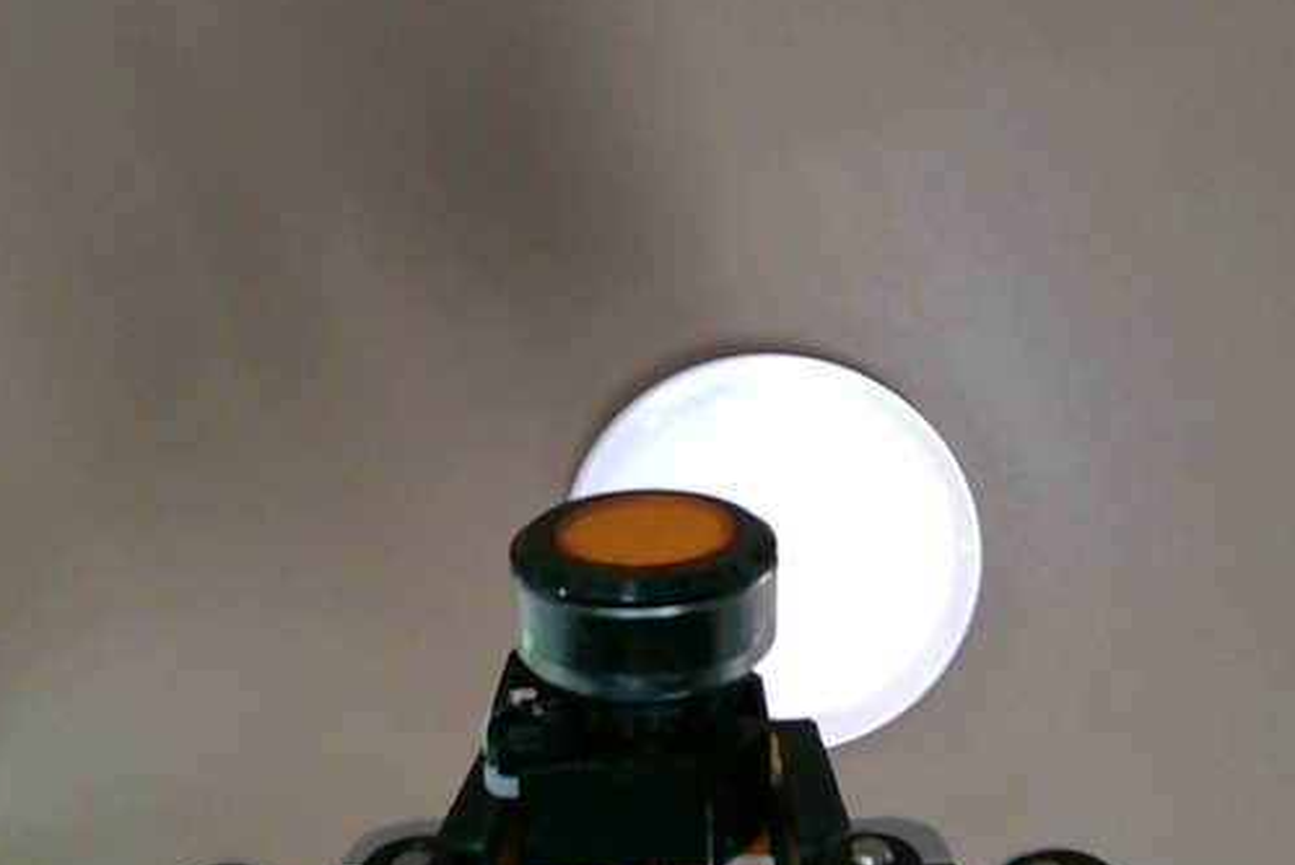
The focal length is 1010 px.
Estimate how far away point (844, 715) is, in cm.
46.9
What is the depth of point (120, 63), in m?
0.442
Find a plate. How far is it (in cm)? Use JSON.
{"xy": [886, 544], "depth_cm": 45.9}
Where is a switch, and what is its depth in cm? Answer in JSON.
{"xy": [644, 570], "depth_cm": 12.9}
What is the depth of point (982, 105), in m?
0.430
